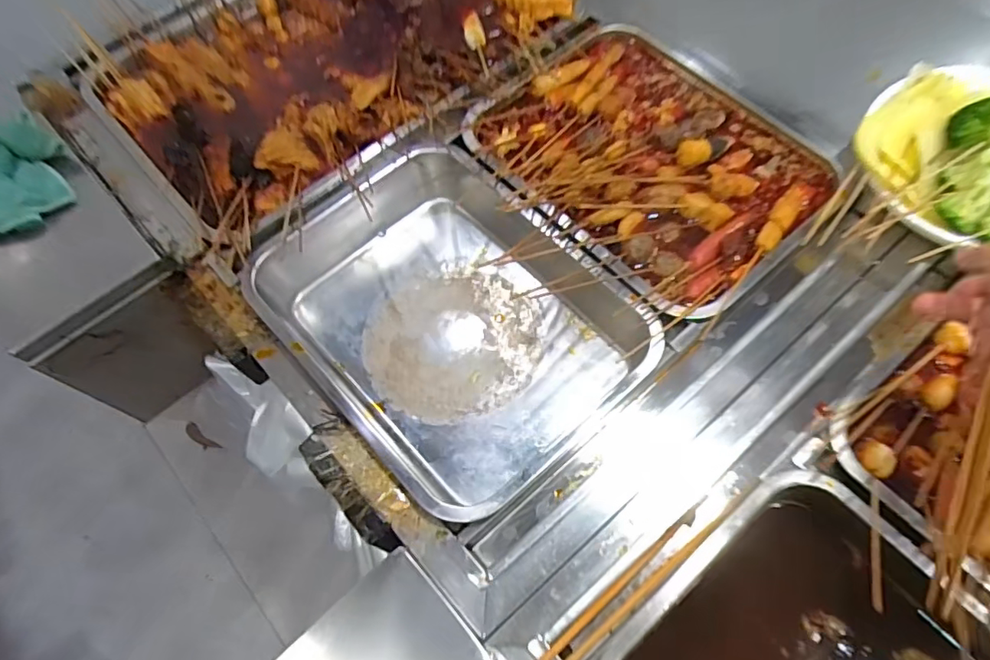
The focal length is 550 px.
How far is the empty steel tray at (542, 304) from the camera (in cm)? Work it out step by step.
Endpoints: (308, 209), (542, 472)
Actual size ~ 38.5 cm
Size in pixels = sqrt((542 - 308)**2 + (472 - 209)**2) = 352 px
Distance = focal length * actual size / size in pixels = 550 * 38.5 / 352 = 60.2 cm
